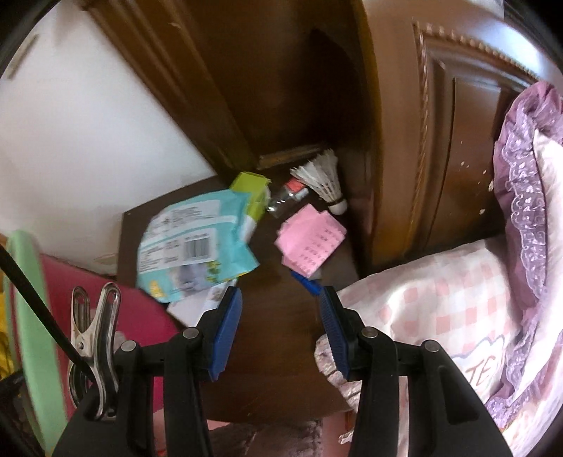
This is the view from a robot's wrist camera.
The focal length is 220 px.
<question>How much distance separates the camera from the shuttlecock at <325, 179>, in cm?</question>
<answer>26.2 cm</answer>
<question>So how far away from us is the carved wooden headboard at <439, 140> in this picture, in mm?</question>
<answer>121 mm</answer>
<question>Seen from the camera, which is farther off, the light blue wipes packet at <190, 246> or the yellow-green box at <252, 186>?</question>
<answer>the yellow-green box</answer>
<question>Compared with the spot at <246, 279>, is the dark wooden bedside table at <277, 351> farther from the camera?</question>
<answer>no</answer>
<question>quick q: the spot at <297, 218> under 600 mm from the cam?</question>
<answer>yes</answer>
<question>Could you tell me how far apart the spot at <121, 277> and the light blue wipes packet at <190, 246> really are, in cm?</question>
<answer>25.1 cm</answer>
